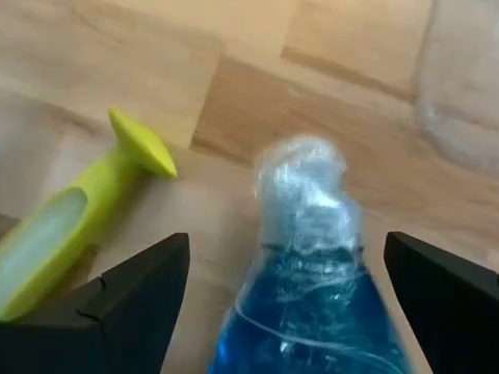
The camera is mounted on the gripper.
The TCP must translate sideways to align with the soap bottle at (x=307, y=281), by 0.5 centimetres to the right.
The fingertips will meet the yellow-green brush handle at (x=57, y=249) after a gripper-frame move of 7.6 centimetres to the left, 0.2 centimetres down and 0.2 centimetres back.
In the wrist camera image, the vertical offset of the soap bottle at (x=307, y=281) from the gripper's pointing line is 1.3 centimetres down.
